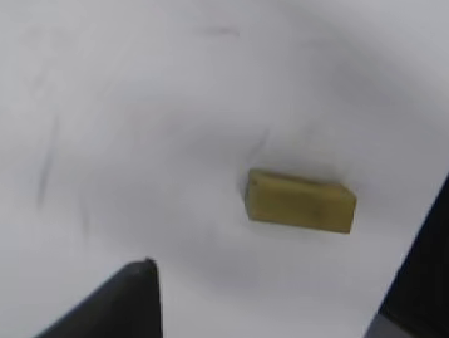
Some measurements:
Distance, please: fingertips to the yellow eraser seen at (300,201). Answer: 2.7 in
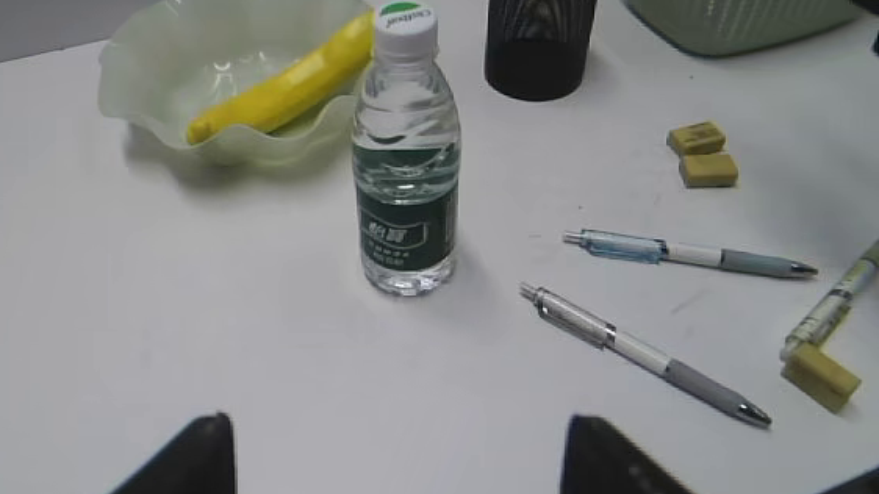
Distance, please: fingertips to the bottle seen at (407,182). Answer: 11.0 in
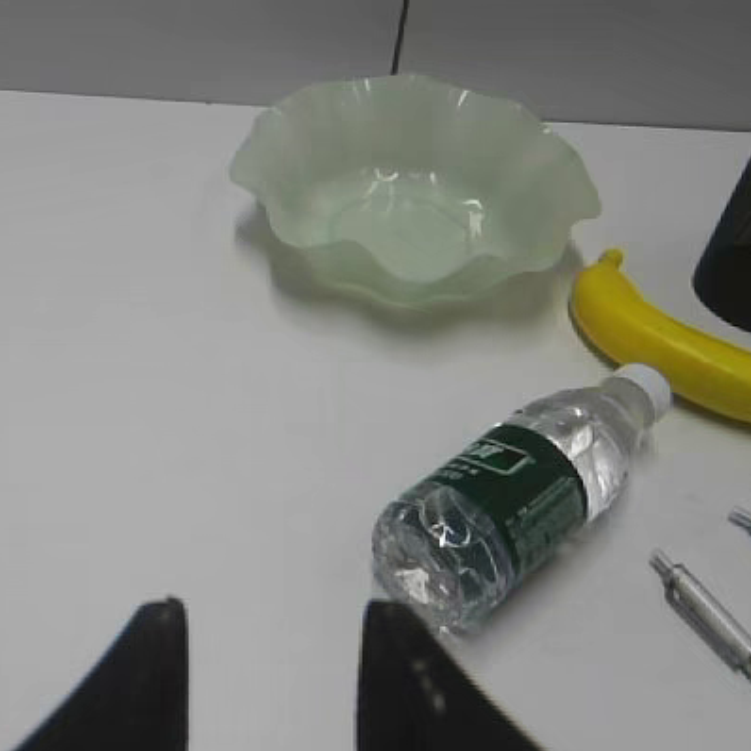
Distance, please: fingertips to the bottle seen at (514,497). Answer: 10.9 in
